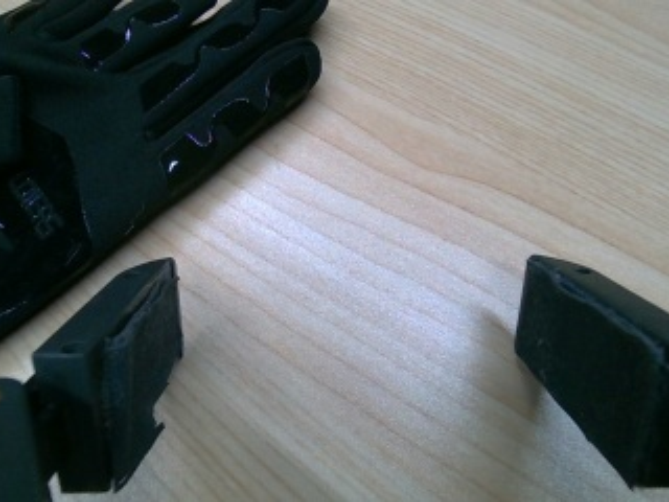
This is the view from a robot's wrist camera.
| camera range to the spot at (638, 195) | 12.9 centimetres |
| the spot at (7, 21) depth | 13.2 centimetres |
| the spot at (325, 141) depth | 13.4 centimetres |
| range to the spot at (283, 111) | 13.7 centimetres |
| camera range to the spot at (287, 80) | 13.3 centimetres |
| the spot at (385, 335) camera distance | 10.6 centimetres |
